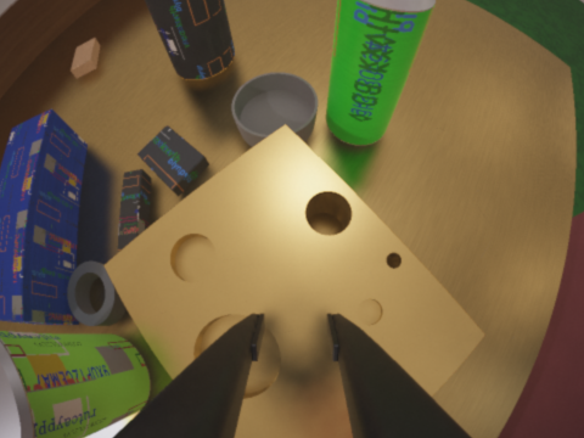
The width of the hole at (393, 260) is 10 mm.
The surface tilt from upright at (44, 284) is 0 degrees.
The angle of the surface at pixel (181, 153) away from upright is 90 degrees.
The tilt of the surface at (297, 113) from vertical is 90 degrees.
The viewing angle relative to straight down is 18 degrees.
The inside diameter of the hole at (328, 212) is 28 mm.
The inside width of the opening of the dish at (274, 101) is 64 mm.
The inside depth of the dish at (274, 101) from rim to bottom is 20 mm.
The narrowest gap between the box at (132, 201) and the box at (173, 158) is 5 mm.
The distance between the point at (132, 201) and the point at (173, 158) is 47 mm.
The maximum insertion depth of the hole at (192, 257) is 8 mm.
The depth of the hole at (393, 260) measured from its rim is 17 mm.
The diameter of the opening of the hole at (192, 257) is 29 mm.
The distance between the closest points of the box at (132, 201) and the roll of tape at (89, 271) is 16 mm.
